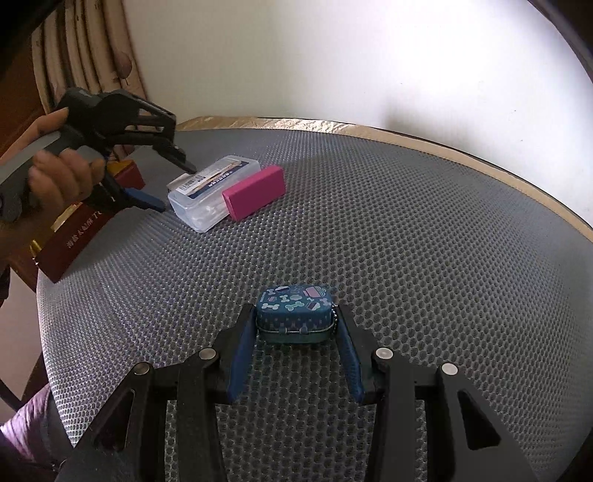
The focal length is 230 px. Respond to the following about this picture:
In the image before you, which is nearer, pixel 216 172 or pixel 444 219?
pixel 444 219

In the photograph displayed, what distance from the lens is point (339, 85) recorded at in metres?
0.322

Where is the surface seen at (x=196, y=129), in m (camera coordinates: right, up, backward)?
(-0.252, 0.311, -0.495)

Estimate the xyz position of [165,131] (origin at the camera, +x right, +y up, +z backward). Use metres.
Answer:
(-0.144, 0.132, -0.199)

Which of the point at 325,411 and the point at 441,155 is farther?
the point at 441,155

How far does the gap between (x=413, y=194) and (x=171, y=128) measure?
269 mm

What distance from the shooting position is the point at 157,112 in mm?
178

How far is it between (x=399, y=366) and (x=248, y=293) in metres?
0.115

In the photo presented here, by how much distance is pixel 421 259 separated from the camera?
0.149 metres

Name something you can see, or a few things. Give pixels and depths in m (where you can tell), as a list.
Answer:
- clear case [212, 191]
- grey mesh bench [407, 241]
- pink block [255, 192]: 0.205 m
- red toffee box [74, 236]
- small blue tin [293, 313]: 0.102 m

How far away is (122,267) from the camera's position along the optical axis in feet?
0.604

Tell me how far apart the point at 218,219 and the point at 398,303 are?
16.7 centimetres

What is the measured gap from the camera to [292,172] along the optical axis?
0.257m

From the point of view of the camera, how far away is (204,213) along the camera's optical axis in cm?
18.9

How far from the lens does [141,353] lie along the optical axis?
4.84 inches

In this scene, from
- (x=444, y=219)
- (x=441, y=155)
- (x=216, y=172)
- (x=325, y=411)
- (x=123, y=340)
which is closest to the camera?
(x=325, y=411)

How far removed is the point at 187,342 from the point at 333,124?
0.380 meters

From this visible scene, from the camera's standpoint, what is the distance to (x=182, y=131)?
0.518 m
